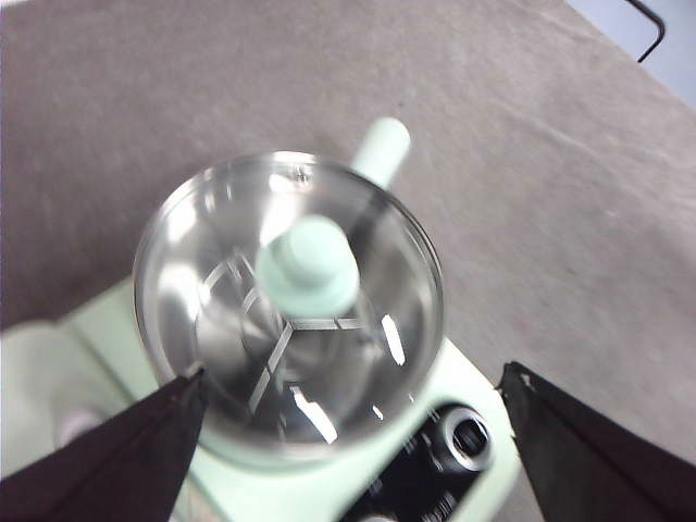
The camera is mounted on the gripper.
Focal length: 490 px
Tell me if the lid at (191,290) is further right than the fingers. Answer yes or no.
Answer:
no
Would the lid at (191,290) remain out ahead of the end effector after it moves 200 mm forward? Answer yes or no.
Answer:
no
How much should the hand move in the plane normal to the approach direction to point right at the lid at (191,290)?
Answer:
83 mm left and 30 mm down
